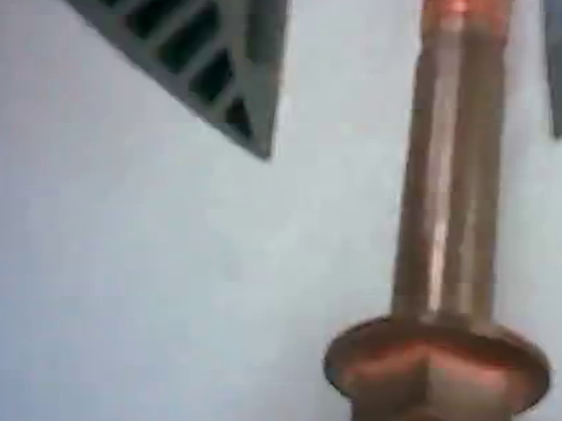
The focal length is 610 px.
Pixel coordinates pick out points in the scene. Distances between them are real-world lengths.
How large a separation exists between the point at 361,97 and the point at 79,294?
8.7 centimetres

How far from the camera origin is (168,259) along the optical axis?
156mm

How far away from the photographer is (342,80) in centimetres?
13.5

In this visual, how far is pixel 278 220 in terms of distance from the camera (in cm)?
14.9

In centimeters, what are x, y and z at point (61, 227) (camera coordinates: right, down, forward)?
(-5.3, 0.4, 15.5)

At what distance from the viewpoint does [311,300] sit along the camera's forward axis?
157 mm

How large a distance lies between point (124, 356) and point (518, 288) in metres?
0.10

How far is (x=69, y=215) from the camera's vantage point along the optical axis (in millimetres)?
153

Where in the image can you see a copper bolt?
(449, 333)

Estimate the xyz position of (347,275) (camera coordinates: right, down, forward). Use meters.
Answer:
(0.017, 0.017, 0.154)

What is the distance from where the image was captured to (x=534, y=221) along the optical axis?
144 millimetres

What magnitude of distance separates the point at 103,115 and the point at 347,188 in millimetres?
58

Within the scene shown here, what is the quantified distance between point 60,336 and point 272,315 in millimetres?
57

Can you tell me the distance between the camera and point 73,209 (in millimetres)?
153

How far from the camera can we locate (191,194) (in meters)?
0.15
